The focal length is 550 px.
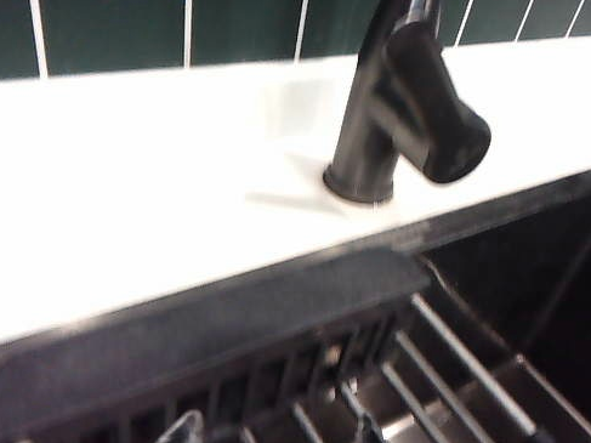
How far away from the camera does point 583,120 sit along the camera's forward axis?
52.3cm

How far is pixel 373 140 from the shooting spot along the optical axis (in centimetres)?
32.0

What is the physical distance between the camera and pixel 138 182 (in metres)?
0.333

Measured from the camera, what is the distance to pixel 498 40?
46.9 centimetres

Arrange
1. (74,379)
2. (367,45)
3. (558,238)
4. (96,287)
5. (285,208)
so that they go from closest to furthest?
1. (74,379)
2. (96,287)
3. (367,45)
4. (285,208)
5. (558,238)

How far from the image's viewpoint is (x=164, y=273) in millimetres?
279

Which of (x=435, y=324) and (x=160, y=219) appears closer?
(x=435, y=324)

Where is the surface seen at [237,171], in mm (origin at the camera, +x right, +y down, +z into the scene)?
(-37, -32, 357)

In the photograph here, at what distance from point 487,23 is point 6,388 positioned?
0.421 meters

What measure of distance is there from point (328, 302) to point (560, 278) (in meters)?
0.290

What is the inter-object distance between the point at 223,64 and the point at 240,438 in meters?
0.216

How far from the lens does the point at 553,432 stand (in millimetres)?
476

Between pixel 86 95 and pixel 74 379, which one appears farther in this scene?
pixel 86 95

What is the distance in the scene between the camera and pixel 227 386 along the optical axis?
26.0 centimetres

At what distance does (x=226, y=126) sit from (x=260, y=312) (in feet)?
0.472

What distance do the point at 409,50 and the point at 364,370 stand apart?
0.615ft

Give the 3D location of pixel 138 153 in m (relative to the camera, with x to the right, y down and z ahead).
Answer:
(-0.093, -0.041, 0.337)

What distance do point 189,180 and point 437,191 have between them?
0.168 meters

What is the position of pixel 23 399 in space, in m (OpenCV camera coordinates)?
(-0.100, 0.066, 0.213)

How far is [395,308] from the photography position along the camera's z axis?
11.56 inches

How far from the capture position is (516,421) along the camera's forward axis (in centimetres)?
24.7

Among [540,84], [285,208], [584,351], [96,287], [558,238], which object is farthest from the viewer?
[540,84]

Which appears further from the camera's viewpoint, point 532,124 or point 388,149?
point 532,124
